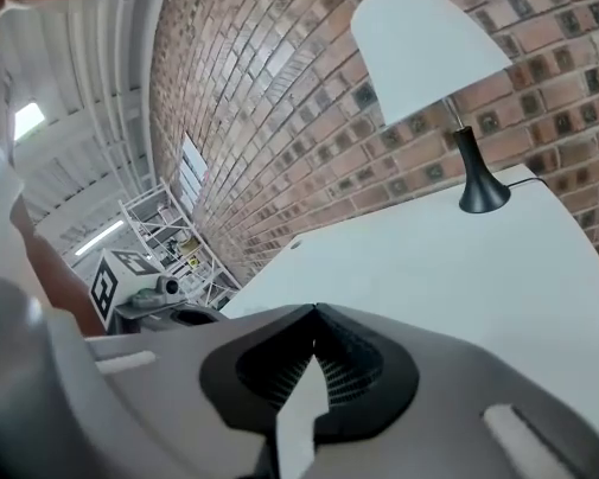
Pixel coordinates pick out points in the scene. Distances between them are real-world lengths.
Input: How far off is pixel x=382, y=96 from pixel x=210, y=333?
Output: 32.4 centimetres
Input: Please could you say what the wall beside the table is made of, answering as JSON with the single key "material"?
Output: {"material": "brick"}
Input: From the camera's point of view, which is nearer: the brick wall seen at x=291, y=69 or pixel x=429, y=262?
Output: pixel x=429, y=262
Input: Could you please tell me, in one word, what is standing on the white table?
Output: Lamp
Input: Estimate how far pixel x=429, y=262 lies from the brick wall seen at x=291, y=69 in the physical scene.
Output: 57.5 centimetres
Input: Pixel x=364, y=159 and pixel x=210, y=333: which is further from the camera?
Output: pixel x=364, y=159
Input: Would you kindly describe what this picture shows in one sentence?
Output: A tilted wide-angle view past a grey and black gripper shows a white table with a lamp on it beside a brick wall, with a white box bearing black square markers and metal shelving in the background.
